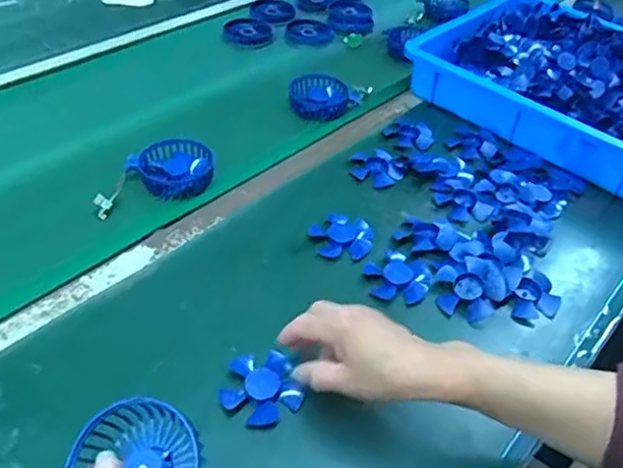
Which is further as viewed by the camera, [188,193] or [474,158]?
[474,158]

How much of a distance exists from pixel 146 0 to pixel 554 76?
0.747 metres

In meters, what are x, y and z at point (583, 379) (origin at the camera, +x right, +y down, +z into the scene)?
(0.204, 0.109, 0.434)

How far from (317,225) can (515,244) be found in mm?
227

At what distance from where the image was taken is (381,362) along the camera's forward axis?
44.1 cm

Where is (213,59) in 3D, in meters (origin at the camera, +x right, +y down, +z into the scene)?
(-0.168, -0.301, 1.023)

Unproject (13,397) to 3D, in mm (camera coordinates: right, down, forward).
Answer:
(-248, 136, 508)

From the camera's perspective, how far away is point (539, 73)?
90.2 centimetres

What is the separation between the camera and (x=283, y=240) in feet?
2.171

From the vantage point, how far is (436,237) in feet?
2.203

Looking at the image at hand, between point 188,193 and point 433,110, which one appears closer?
point 188,193

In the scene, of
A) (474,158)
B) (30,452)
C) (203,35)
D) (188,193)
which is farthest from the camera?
(203,35)

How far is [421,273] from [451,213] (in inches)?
4.25

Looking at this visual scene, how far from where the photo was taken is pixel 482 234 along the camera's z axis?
0.671 metres

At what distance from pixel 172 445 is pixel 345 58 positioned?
0.773 metres

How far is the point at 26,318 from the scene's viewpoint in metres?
0.572

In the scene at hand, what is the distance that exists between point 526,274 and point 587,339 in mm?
91

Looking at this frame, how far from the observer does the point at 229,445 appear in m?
0.485

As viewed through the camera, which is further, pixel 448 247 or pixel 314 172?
pixel 314 172

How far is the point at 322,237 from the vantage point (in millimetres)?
666

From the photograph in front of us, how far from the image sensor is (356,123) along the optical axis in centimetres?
83.8

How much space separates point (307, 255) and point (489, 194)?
0.828 feet

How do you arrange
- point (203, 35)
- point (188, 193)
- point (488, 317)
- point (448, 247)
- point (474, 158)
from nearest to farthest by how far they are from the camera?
point (488, 317)
point (448, 247)
point (188, 193)
point (474, 158)
point (203, 35)
